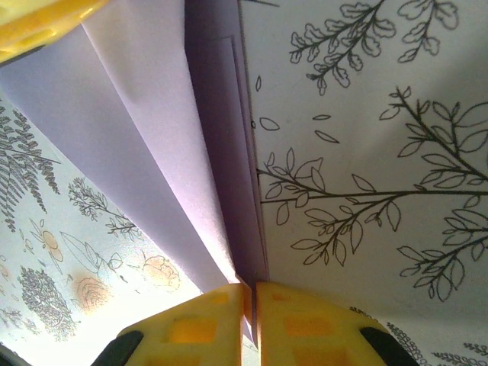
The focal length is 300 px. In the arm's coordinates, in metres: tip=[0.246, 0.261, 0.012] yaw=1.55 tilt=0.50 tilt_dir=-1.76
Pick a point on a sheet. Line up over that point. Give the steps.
Sheet: pixel (160, 145)
Going straight down, the gripper lands at: (252, 292)
Error right in the image ≈ -0.029 m
Error up in the image ≈ 0.045 m
Image right, in the arm's axes = (cos(yaw), sin(yaw)) = (cos(1.55), sin(1.55)) = (0.021, 1.000)
Image up, in the arm's axes = (-sin(yaw), cos(yaw)) = (-1.000, 0.021)
Move = error right * image right + error up * image up = -0.029 * (0.021, 1.000) + 0.045 * (-1.000, 0.021) = (-0.046, -0.028) m
Target = tip + move = (0.246, 0.261) + (-0.046, -0.028) = (0.200, 0.233) m
Distance to move = sqrt((-0.046)^2 + (-0.028)^2) = 0.054 m
Lined up to begin with (within 0.02 m)? 0.054 >= 0.02, so no
